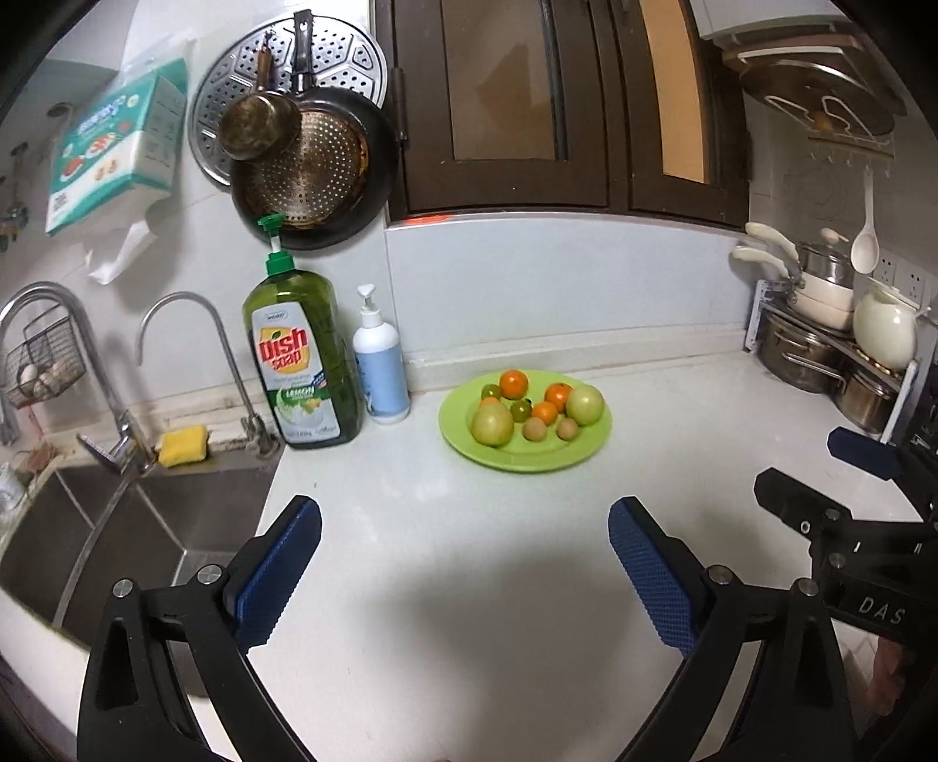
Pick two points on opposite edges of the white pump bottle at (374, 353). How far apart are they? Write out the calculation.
Real span ≈ 5.8 cm
Edge pixels: (355, 357), (401, 349)
Apparent span = √((401 - 355)² + (357 - 349)²) = 47 px
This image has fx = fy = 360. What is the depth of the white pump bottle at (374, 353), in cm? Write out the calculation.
Depth = focal length · real span / apparent span = 360 · 5.8 / 47 = 44.4 cm
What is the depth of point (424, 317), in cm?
51.0
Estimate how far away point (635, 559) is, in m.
0.089
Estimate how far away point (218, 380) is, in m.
0.494
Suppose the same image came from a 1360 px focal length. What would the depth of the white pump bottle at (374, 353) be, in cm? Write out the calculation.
Depth = focal length · real span / apparent span = 1360 · 5.8 / 47 = 167.8 cm
